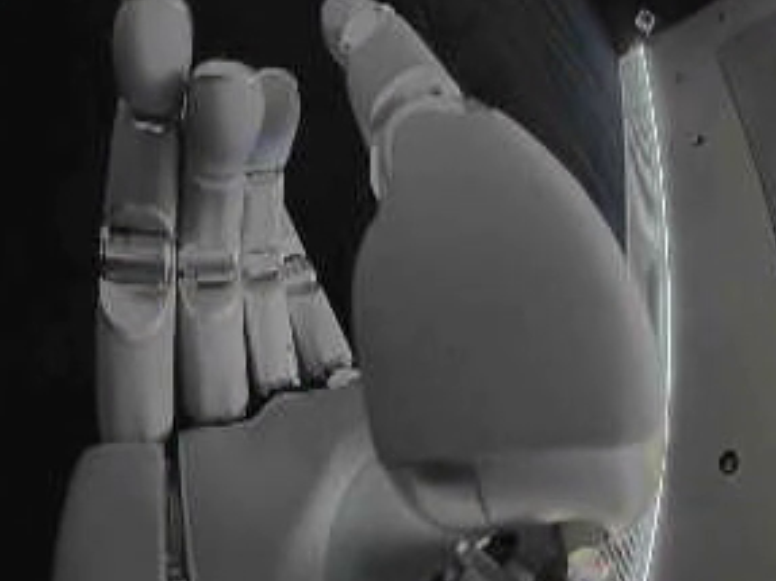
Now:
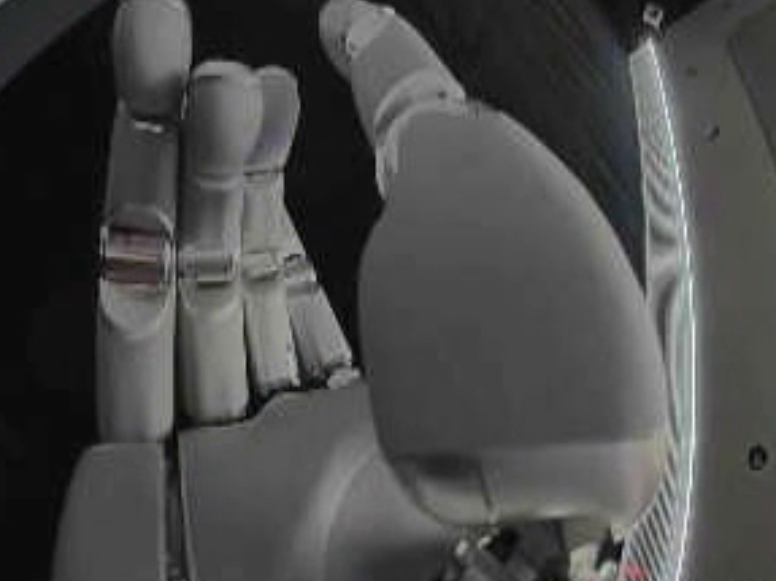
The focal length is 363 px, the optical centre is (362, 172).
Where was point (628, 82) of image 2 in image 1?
[617, 84]
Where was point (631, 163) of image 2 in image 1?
[616, 163]
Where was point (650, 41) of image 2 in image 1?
[641, 46]
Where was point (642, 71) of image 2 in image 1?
[631, 74]
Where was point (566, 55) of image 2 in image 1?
[556, 49]
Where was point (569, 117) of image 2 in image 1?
[555, 110]
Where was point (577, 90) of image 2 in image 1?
[565, 84]
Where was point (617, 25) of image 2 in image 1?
[610, 27]
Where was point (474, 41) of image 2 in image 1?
[464, 24]
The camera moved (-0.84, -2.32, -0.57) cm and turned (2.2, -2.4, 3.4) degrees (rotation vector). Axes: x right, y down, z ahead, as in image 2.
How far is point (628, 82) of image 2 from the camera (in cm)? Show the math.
Match in image 1: (617, 84)
Lens distortion: too large to triangulate
Depth ≈ 208.5 cm
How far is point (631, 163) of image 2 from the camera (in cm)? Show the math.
Match in image 1: (616, 163)
Lens distortion: too large to triangulate
Depth ≈ 169.9 cm
